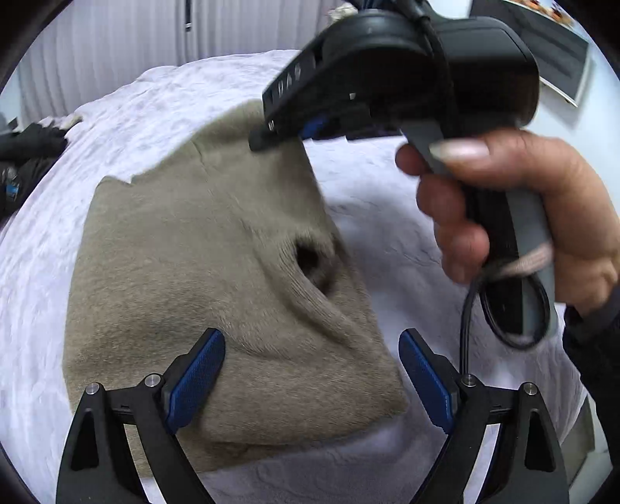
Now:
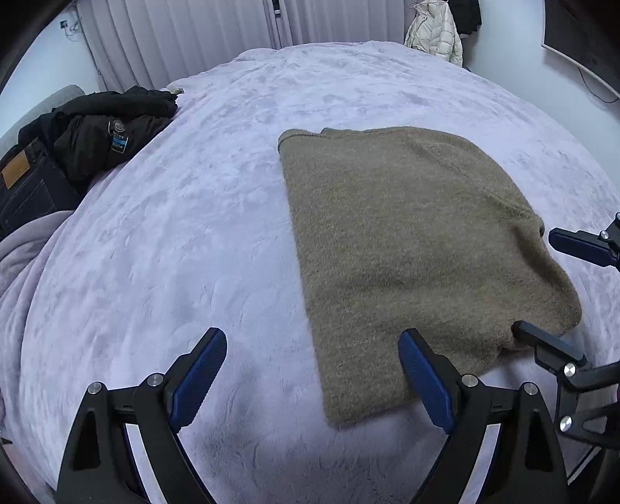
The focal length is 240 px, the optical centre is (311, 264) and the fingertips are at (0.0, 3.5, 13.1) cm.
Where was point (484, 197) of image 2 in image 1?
[235, 224]
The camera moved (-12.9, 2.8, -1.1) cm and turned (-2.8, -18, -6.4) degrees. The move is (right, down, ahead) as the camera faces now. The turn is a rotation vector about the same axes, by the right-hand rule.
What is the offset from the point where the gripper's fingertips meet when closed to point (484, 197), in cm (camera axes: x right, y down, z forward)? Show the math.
Same point in image 1: (235, 224)
Lens distortion: too large to triangulate
Estimated depth: about 15.0 cm
Right of the camera: about 13.9 cm
Down from the camera: about -5.4 cm
Offset = (right, down, depth) - fingertips = (13.9, -5.4, 15.0) - (0.0, 3.5, 13.1) = (13.9, -8.9, 1.9) cm
Would the fingertips close on that exact spot? no
